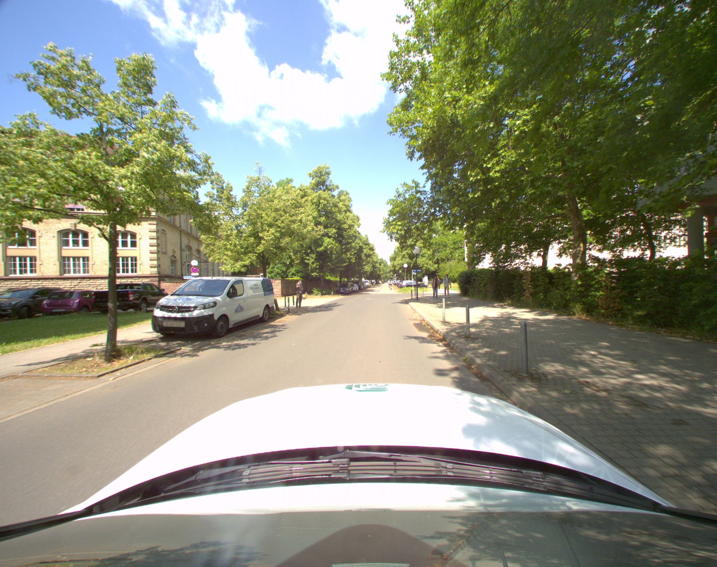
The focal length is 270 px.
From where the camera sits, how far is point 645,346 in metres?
5.14

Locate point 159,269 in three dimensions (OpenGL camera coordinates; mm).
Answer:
(-20121, 1192, -26486)

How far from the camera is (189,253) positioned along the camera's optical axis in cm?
3278

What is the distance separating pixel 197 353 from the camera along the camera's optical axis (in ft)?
21.2

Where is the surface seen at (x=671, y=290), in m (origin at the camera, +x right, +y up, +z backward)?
(8.83, -0.24, -7.70)

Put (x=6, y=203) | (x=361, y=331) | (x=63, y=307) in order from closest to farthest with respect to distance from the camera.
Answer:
(x=6, y=203) < (x=361, y=331) < (x=63, y=307)

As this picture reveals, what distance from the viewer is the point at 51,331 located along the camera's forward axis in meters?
8.95

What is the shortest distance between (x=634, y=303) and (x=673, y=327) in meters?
0.90

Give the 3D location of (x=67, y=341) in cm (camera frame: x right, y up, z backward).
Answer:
(-843, -168, -765)

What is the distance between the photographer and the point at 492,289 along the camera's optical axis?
1673 cm

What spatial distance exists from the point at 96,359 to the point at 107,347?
140 centimetres

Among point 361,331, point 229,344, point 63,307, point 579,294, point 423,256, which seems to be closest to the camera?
point 229,344

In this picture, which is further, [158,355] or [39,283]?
[39,283]

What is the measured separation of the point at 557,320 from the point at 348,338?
6572 millimetres

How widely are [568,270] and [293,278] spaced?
28150 millimetres

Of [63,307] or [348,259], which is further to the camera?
[348,259]

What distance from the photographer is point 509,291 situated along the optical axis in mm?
16640

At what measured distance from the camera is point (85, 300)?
14879 millimetres

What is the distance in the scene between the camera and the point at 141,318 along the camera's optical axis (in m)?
12.4

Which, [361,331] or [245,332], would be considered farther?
[245,332]

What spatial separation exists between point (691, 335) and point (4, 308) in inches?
1009

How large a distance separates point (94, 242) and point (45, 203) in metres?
26.2

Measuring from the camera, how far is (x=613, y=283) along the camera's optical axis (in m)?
9.14
